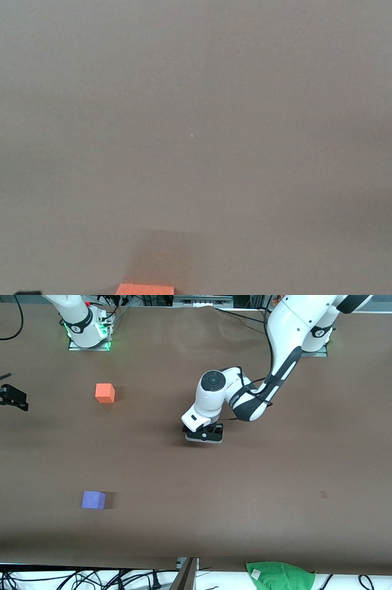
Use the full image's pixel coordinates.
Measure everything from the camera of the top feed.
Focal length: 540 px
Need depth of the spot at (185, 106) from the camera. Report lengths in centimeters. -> 55.5 cm.
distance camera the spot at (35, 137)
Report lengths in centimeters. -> 58.1 cm.
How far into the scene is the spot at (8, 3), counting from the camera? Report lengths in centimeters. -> 54.5 cm.
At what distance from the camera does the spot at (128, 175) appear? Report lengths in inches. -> 22.9 in.
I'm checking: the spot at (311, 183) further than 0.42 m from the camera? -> Yep.
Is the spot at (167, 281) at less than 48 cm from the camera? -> Nope.
